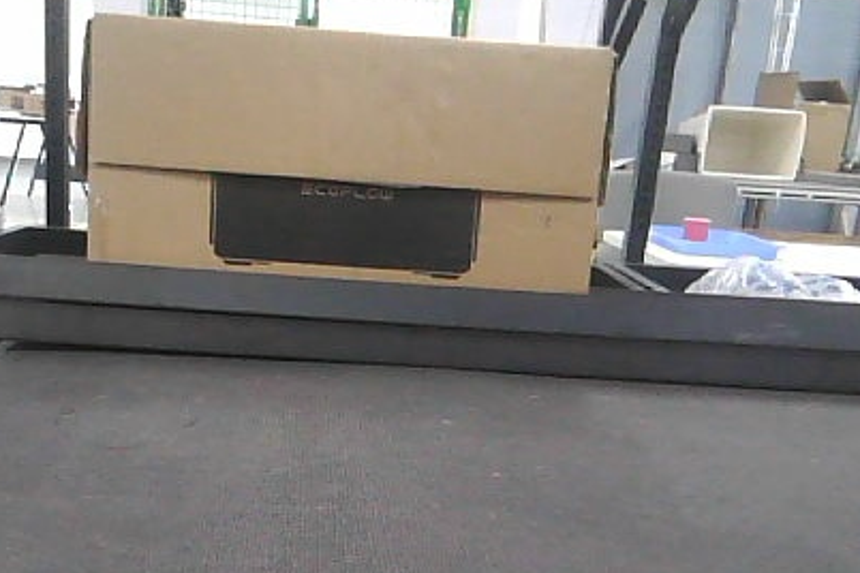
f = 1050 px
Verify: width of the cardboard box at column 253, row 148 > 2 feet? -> no
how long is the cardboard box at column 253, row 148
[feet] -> Best guess, 1.5 feet.
